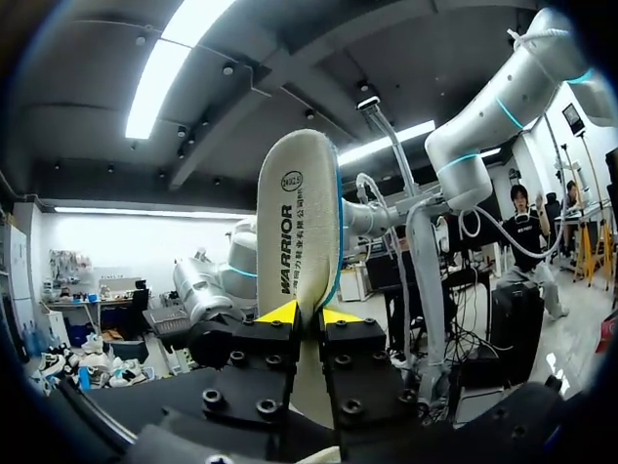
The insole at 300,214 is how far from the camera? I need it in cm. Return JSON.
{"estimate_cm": 12.2}
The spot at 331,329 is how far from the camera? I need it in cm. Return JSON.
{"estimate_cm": 8.4}
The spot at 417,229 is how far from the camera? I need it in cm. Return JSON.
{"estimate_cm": 78.6}
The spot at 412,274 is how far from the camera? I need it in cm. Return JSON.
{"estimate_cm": 115.9}
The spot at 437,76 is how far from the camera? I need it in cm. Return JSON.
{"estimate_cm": 216.4}
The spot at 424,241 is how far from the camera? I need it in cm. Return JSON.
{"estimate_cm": 78.6}
